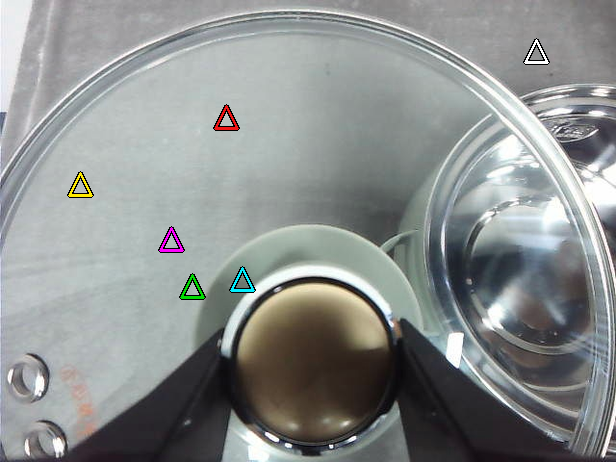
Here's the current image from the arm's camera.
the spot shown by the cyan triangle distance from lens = 13 cm
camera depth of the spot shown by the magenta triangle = 45 cm
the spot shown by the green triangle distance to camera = 44 cm
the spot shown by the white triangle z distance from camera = 48 cm
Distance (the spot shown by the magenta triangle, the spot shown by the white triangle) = 44 cm
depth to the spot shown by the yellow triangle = 47 cm
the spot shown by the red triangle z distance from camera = 48 cm
